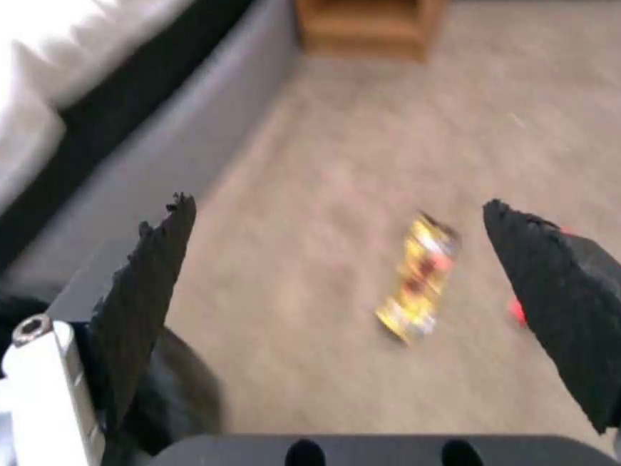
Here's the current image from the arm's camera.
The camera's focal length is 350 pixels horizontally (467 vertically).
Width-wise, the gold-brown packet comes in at 0.08 meters.
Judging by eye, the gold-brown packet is 0.62 meters from the camera.
